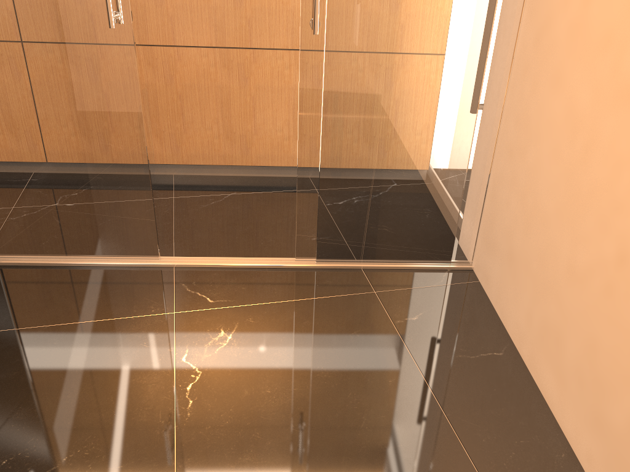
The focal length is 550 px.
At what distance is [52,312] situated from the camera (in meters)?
2.55

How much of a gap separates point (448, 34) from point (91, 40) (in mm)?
1590

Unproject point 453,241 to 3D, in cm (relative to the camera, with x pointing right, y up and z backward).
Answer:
(75, -3, -295)

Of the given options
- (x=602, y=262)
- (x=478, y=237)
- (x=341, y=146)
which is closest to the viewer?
(x=602, y=262)

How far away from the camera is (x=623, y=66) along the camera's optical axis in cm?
169

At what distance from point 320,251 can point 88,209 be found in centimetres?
122

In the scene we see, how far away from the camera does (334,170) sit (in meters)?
2.73

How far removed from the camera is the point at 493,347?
2.44 meters

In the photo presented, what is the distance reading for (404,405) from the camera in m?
2.11

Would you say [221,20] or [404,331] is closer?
[404,331]

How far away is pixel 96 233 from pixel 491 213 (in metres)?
2.05

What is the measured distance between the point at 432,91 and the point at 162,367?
1.72m

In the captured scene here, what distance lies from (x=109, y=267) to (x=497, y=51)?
7.27ft

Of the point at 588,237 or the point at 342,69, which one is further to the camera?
the point at 342,69

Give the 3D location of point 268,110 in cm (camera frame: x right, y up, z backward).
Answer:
(-33, 88, -383)

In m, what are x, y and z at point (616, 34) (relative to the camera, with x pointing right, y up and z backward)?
(0.95, 0.64, -1.73)

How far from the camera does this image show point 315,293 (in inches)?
109

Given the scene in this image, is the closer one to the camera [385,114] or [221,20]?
[385,114]

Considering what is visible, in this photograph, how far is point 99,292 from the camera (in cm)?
271

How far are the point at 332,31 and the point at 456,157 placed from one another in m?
0.87

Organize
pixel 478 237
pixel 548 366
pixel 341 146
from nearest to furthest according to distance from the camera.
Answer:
pixel 548 366 → pixel 341 146 → pixel 478 237

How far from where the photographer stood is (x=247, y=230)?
132 inches

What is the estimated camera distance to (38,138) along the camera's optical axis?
2.62m
